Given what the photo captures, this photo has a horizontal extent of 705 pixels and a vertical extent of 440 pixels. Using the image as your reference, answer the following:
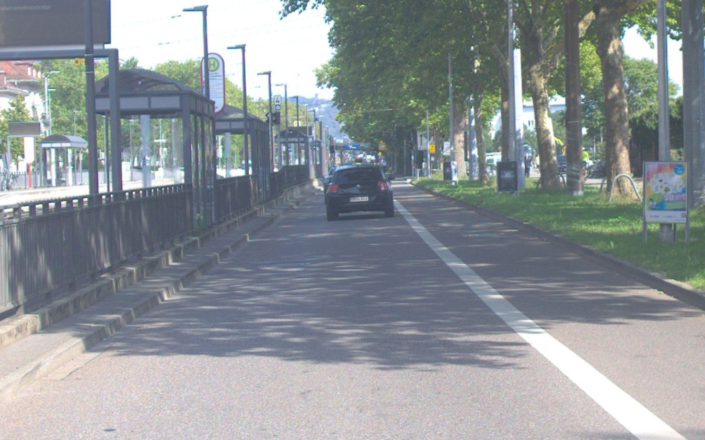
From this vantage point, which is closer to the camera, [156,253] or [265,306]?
[265,306]

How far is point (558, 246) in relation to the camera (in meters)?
28.9

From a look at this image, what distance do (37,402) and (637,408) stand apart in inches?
153

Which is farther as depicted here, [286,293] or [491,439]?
[286,293]

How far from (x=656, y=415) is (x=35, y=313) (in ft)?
22.1

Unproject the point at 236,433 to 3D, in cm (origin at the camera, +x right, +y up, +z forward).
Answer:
(-66, -120, 1018)

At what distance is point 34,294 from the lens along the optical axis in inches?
607

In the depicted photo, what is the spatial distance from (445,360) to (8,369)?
10.7 ft

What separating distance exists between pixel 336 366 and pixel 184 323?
4.73 meters

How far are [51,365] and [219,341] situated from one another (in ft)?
9.31

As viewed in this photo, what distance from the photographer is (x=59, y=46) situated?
2317cm

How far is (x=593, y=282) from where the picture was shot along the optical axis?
21.4 meters

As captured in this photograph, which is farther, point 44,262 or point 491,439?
point 44,262

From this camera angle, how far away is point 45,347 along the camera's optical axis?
14468mm

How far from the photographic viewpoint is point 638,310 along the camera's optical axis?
1747 cm

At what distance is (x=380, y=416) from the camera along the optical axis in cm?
1078

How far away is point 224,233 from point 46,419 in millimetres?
22630

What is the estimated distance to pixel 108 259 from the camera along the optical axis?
1972cm

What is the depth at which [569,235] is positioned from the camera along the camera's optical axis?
97.8 feet

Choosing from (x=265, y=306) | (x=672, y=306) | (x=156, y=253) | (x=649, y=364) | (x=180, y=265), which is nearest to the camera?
(x=649, y=364)

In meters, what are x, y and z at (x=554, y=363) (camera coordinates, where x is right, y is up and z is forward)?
(1.50, -1.05, 13.28)

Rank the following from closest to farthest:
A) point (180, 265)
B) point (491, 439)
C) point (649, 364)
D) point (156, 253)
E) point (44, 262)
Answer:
point (491, 439), point (649, 364), point (44, 262), point (156, 253), point (180, 265)

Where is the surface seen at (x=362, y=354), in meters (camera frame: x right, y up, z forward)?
(0.08, -1.07, 14.40)
